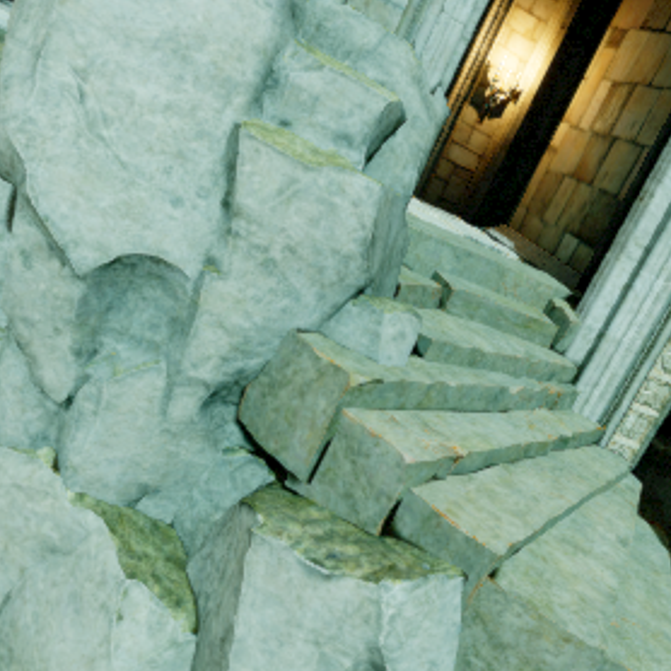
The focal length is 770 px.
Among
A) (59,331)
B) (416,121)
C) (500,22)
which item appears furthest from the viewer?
(500,22)

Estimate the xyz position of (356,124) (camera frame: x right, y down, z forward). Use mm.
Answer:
(169, -1471, 5391)

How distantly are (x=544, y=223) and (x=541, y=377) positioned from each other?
4.56 meters

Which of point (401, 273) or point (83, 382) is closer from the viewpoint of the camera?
point (83, 382)

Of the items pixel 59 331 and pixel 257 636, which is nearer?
pixel 257 636

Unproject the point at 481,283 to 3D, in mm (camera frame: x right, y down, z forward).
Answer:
(1539, -537, 7861)

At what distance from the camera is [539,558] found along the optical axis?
5.13 metres

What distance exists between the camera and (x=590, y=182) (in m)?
10.5

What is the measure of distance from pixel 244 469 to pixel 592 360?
12.3 ft

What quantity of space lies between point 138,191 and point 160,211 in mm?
175

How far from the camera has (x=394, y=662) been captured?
4.51m

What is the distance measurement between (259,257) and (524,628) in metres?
2.90

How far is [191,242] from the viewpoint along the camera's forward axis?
5.21 metres

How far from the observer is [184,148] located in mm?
5150

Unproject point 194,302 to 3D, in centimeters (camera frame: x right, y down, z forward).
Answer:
(-92, -22, 531)

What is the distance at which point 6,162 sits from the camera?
507 centimetres

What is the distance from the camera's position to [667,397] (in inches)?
301

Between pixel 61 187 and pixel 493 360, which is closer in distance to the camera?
pixel 61 187

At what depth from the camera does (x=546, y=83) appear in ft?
38.4

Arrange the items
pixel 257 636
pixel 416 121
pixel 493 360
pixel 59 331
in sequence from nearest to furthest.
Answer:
1. pixel 257 636
2. pixel 59 331
3. pixel 416 121
4. pixel 493 360

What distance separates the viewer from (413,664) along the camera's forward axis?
15.0 ft

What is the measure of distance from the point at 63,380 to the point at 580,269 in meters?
6.98

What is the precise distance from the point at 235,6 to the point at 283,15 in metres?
0.34
